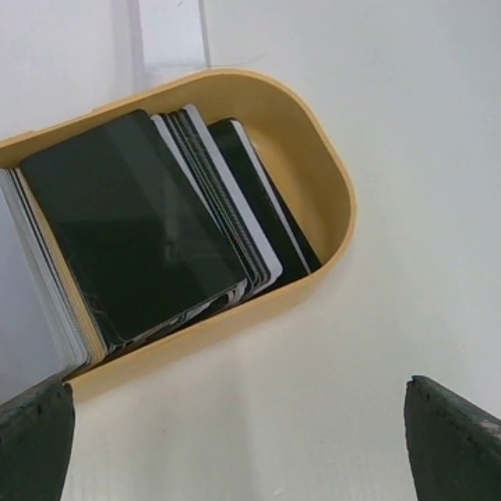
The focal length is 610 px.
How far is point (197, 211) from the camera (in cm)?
23.6
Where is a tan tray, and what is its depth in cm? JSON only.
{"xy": [237, 94], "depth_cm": 26.3}
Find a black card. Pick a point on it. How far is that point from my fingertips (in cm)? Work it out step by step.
Where the fingertips would meet: pixel (237, 394), depth ~ 14.9 cm
Black card: pixel (143, 240), depth ~ 22.9 cm
Ahead = object depth - fingertip depth = 22.9 - 14.9 = 8.0 cm
Right of the fingertips ~ -3.7 cm
Down from the fingertips ~ -4.8 cm
Total distance = sqrt(ahead**2 + right**2 + down**2) = sqrt(8.0**2 + (-3.7)**2 + (-4.8)**2) = 10.0 cm
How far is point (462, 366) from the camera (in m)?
0.270
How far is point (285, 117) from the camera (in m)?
0.264
